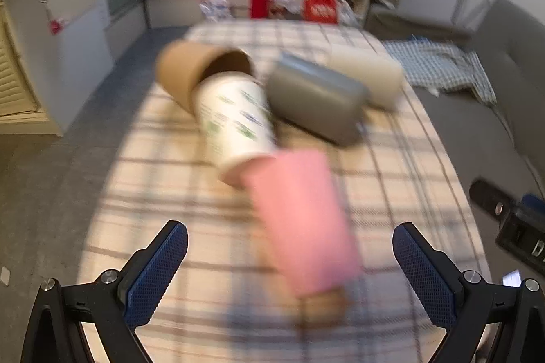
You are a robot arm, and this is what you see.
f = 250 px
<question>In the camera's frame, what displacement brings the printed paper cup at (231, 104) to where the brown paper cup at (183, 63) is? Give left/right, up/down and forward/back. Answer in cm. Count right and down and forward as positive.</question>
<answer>[-5.8, -4.9, 2.1]</answer>
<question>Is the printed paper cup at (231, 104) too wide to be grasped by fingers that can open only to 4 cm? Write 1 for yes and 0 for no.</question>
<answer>1</answer>
